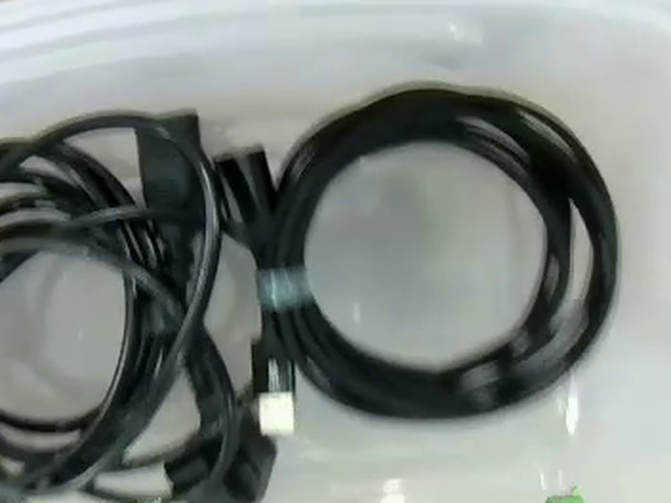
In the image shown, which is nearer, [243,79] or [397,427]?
[243,79]

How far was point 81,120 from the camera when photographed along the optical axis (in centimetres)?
21.2

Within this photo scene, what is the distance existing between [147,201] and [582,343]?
16.1 centimetres

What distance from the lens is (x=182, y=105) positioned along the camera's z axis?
0.24 metres

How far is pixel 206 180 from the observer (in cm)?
21.4

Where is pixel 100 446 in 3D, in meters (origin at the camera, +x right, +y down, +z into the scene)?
(-0.082, 0.065, 0.222)

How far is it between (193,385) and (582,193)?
153 mm

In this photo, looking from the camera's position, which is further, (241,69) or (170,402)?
(170,402)

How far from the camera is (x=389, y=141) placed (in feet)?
0.72

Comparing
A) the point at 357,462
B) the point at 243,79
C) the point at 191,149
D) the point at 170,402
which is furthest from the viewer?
the point at 357,462

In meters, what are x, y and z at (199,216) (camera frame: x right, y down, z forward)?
(-0.047, -0.013, 0.235)

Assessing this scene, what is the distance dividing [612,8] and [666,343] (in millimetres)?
178

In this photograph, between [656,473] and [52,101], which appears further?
[656,473]

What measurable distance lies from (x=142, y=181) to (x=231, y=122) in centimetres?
3.8

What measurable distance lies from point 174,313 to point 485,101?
4.87 inches

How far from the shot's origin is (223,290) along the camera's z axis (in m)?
0.26

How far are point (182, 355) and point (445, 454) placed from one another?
0.416 feet

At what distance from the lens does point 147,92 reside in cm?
23.5

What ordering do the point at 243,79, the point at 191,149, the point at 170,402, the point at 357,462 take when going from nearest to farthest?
1. the point at 191,149
2. the point at 243,79
3. the point at 170,402
4. the point at 357,462

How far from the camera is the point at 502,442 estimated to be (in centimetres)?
27.8

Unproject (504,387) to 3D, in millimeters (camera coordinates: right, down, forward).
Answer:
(59, 47, 233)

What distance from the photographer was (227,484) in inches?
9.22

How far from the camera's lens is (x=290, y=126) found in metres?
0.25
